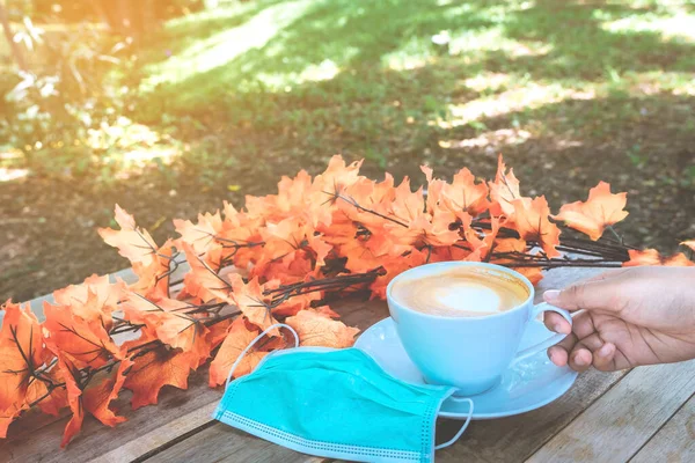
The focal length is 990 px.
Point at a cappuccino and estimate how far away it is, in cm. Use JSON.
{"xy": [461, 293], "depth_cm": 67.5}
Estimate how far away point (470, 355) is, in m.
0.64
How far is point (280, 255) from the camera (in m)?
0.82
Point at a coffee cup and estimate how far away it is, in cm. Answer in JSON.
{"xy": [465, 322], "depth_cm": 62.1}
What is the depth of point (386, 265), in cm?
79.4
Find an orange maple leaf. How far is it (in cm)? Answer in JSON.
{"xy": [72, 398], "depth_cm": 65.6}
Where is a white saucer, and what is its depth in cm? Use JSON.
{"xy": [491, 403], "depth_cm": 65.2}
